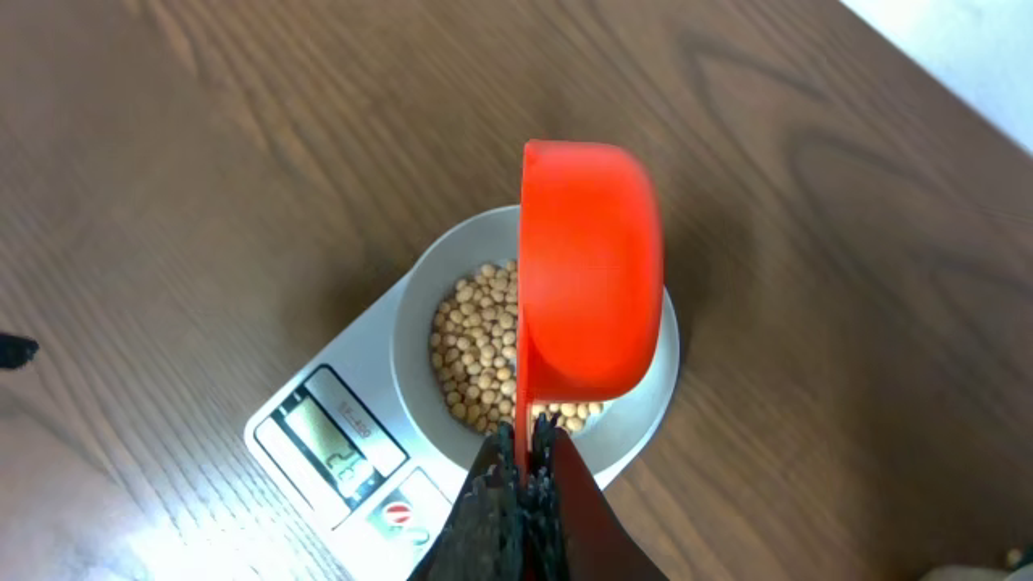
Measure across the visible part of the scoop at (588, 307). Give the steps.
True span ≈ 2.6 cm
Opposite edges: (518, 306), (660, 310)
Apparent span = √((660 - 518)² + (310 - 306)²) = 142 px
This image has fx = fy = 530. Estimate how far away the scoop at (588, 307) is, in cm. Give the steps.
Distance = focal length · true span / apparent span = 530 · 2.6 / 142 = 9.7 cm
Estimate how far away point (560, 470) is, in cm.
7.6
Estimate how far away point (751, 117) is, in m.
0.335
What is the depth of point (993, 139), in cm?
33.6
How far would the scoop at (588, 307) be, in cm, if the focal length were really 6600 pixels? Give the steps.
Distance = focal length · true span / apparent span = 6600 · 2.6 / 142 = 120.8 cm
